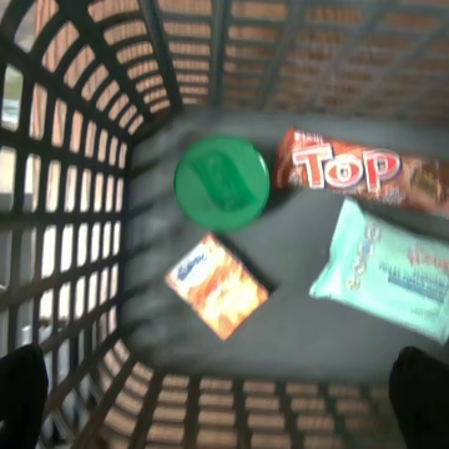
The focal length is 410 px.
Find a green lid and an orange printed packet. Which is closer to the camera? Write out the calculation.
Green lid: pixel (222, 172), depth ~ 26.8 cm
Orange printed packet: pixel (211, 281), depth ~ 32.9 cm
Compare the depths: 26.8 < 32.9
Closer: green lid
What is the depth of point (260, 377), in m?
0.351
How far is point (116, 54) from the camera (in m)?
0.226
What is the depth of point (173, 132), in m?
0.350
